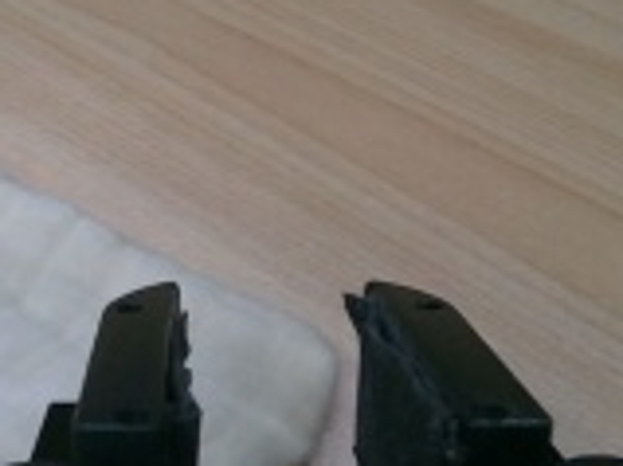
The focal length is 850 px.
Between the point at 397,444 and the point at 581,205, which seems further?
the point at 581,205

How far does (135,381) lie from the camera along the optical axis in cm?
7.8

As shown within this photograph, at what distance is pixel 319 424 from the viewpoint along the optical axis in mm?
135

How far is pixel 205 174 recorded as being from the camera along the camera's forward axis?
0.527 feet

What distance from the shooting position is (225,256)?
0.15 metres

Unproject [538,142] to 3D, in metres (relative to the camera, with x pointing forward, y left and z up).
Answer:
(0.173, -0.043, 0.017)

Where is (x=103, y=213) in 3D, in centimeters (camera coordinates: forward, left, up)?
(15.3, 3.8, 0.4)

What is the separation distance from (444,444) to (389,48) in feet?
0.41

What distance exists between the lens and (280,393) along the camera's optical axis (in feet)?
0.45

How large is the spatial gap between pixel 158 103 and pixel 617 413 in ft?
0.33

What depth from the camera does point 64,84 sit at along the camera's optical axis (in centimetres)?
17.0

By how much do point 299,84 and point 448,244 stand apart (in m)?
0.05

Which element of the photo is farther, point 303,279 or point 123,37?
point 123,37

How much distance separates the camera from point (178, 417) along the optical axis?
77 mm

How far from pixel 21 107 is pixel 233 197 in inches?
1.87

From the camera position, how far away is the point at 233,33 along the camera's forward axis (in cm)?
18.3

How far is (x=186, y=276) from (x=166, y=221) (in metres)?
0.01

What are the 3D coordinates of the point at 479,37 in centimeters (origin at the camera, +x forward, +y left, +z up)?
(18.9, -3.4, 4.1)

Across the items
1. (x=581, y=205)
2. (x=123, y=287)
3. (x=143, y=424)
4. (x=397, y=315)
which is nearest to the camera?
(x=143, y=424)

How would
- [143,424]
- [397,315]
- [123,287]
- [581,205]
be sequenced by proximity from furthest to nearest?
[581,205], [123,287], [397,315], [143,424]

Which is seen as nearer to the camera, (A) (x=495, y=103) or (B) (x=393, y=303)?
(B) (x=393, y=303)

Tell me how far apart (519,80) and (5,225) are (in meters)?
0.11

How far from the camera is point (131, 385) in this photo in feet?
0.25
